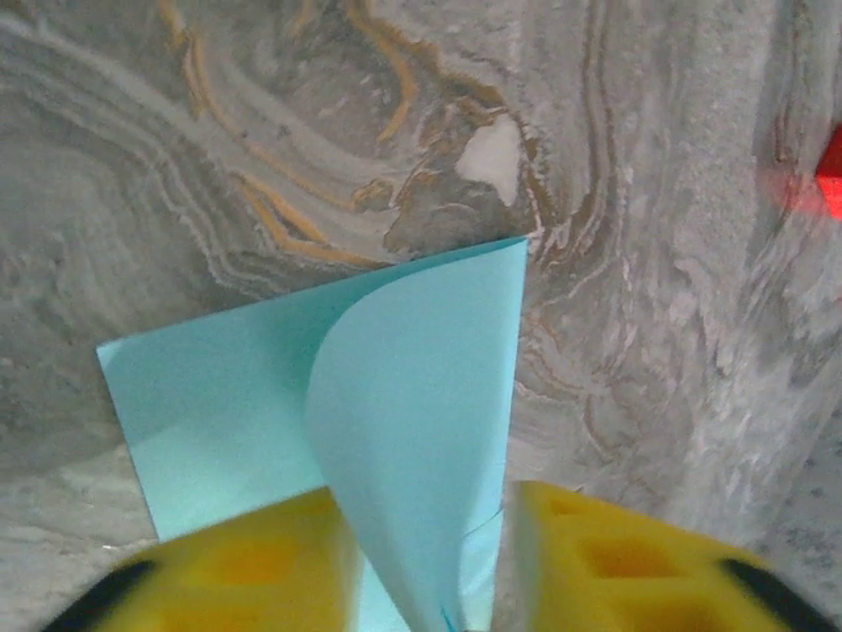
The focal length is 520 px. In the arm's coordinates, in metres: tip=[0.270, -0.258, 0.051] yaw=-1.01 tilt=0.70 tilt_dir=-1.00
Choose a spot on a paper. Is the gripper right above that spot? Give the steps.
Paper: at (363, 385)
Going straight down, the gripper lands at: (341, 426)
Error right in the picture ≈ 0.006 m
Error up in the picture ≈ 0.008 m
Picture right, in the arm's axes = (cos(yaw), sin(yaw)) = (cos(-1.01), sin(-1.01)) = (0.532, -0.847)
Picture up, in the arm's axes = (-sin(yaw), cos(yaw)) = (0.847, 0.532)
Move = error right * picture right + error up * picture up = 0.006 * (0.532, -0.847) + 0.008 * (0.847, 0.532) = (0.010, -0.001) m
Target = tip + move = (0.270, -0.258) + (0.010, -0.001) = (0.280, -0.259) m
Length of the move = sqrt(0.010^2 + (-0.001)^2) = 0.010 m
Lined up (within 0.02 m)? 0.010 < 0.02, so yes
